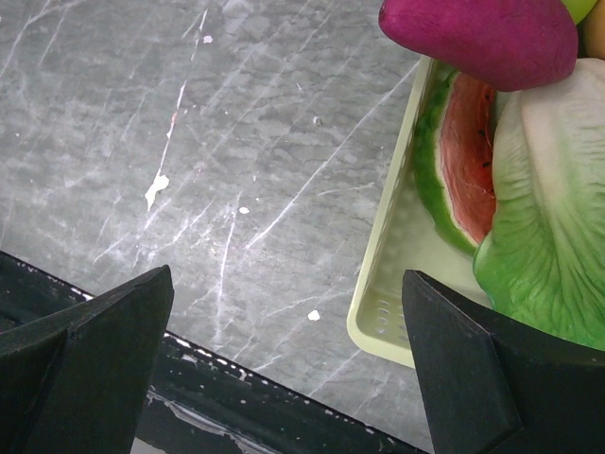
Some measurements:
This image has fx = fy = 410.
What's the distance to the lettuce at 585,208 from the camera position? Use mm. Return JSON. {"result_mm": 210}
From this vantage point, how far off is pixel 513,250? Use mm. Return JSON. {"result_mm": 245}
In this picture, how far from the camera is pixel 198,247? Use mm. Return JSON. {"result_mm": 362}
